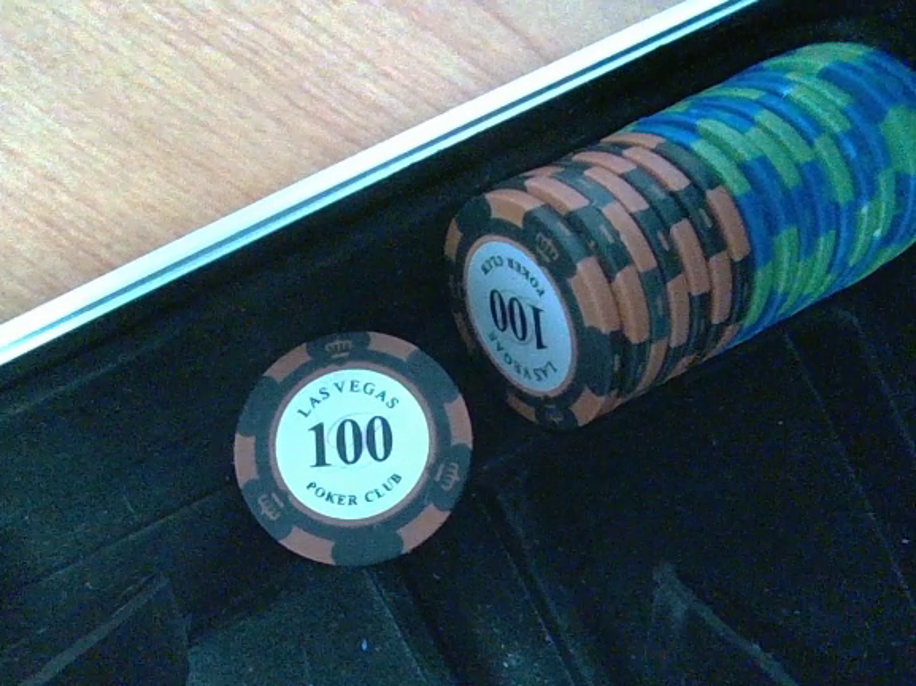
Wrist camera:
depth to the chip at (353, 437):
4.0 inches.
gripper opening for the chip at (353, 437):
1.5 inches.
